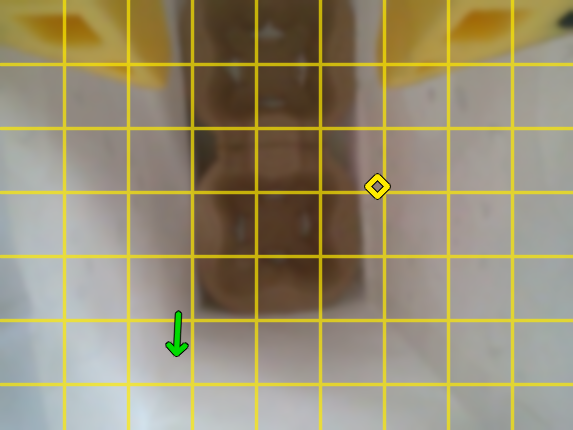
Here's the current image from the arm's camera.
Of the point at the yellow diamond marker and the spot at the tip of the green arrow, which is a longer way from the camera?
the point at the yellow diamond marker
